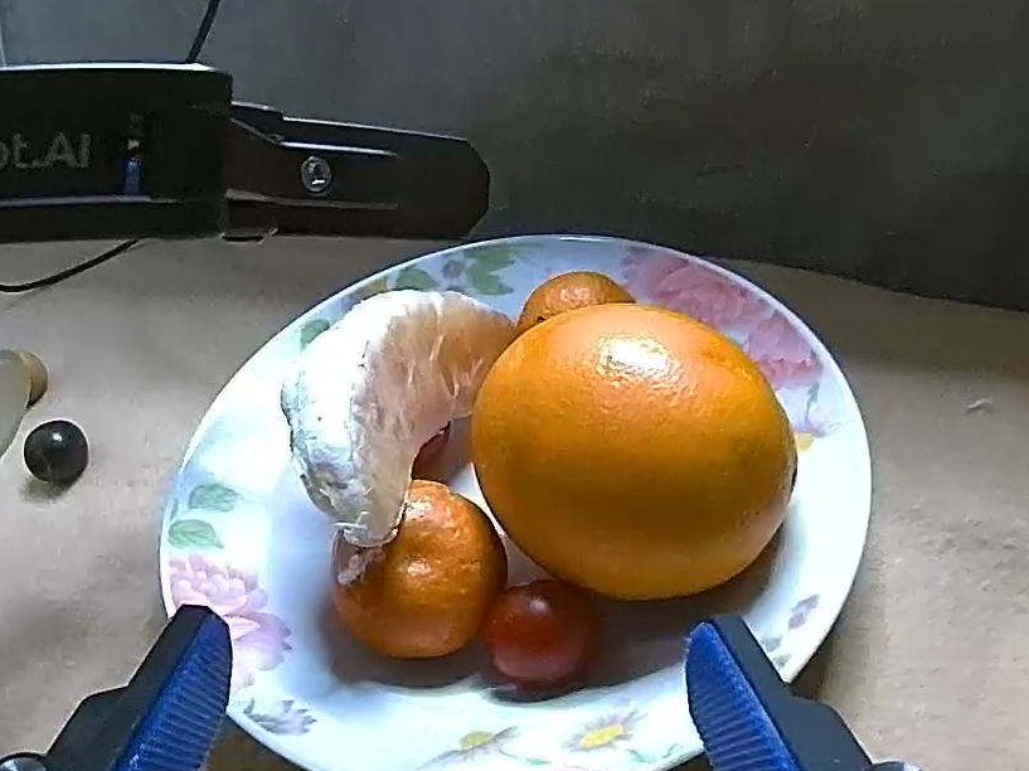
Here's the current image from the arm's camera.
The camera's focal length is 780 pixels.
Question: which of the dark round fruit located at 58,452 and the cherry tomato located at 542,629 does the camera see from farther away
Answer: the dark round fruit

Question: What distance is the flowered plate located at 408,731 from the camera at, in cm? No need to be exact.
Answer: 15 cm

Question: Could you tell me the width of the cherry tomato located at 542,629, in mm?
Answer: 24 mm

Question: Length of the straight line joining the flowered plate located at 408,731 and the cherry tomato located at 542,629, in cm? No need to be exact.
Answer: 4 cm

